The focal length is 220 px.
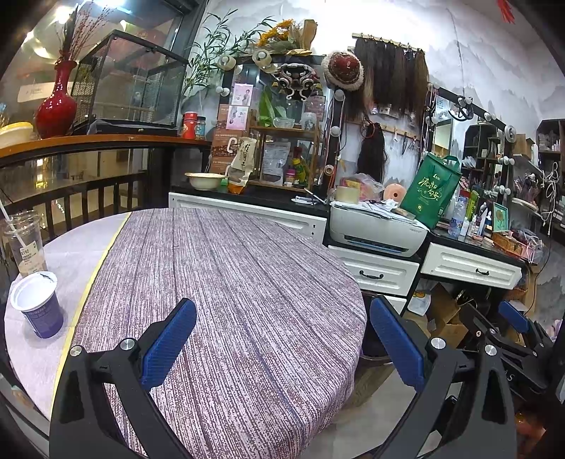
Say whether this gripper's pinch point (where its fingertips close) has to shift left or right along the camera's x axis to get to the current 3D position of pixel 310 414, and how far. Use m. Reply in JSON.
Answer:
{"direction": "right", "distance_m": 0.026}

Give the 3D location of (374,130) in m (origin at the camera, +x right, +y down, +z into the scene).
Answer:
(0.492, -0.570, 0.993)

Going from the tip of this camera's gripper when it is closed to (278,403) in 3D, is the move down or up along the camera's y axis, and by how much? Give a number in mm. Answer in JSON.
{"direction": "down", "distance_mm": 127}

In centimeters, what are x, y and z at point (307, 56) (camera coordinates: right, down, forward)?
(13.5, -99.9, 88.5)

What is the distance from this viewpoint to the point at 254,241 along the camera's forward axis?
1.822 feet

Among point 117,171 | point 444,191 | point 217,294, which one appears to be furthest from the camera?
point 117,171

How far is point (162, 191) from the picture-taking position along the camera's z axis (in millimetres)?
1409

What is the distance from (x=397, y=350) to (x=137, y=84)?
5.468 ft

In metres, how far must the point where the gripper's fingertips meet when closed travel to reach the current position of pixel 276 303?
0.207

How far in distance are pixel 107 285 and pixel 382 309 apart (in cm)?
39.0

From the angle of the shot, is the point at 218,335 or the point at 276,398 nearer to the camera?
the point at 276,398

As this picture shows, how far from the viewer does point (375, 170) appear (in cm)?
106.9

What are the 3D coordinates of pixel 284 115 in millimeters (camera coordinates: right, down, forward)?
(6, -684, 1085)

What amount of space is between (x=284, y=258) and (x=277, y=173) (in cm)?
69.3

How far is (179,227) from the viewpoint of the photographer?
566mm

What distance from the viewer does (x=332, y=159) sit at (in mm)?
1094

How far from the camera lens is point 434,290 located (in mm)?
1136

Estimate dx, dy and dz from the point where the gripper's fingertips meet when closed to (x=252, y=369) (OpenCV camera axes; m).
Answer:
(-0.033, 0.109, 0.072)

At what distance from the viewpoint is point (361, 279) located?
2.971 ft

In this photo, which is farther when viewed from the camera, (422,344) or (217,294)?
(217,294)

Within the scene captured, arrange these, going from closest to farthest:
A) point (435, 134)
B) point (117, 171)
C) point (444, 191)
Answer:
point (444, 191) < point (435, 134) < point (117, 171)

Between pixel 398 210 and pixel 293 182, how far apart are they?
0.561 m

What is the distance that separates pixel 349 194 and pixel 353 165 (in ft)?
1.215

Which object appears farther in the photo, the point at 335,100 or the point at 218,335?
the point at 335,100

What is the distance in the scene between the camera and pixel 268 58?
3.153 ft

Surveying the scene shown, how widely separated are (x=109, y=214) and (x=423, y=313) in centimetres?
214.9

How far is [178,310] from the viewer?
96 millimetres
